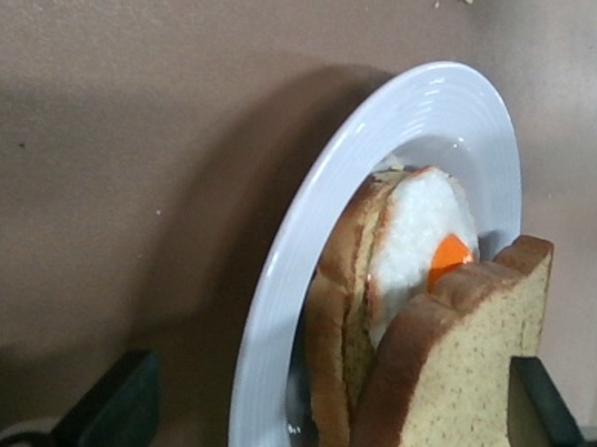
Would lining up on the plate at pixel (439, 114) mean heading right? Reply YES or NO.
YES
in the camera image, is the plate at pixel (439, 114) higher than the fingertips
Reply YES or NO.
YES
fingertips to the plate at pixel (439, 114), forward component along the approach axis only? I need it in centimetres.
9.3 cm
